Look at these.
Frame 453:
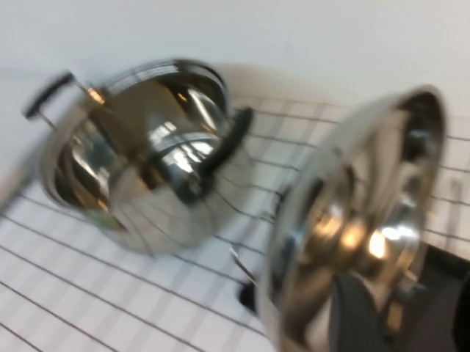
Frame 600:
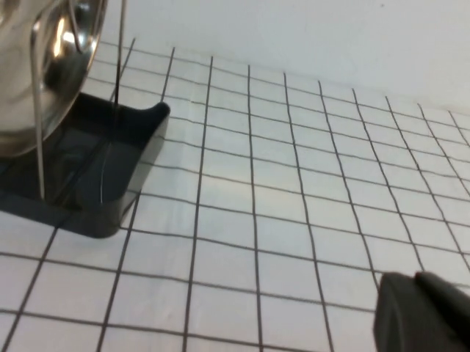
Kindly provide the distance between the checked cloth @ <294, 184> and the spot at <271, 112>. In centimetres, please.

12.8

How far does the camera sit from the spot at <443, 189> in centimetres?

48.5

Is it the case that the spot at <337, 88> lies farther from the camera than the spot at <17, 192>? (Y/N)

Y

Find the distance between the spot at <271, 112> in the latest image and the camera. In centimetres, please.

51.8

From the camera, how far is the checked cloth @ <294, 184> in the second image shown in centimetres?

42.4

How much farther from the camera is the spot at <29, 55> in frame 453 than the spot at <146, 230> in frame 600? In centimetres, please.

54.6

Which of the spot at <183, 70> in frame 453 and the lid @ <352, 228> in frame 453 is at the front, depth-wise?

lid @ <352, 228> in frame 453

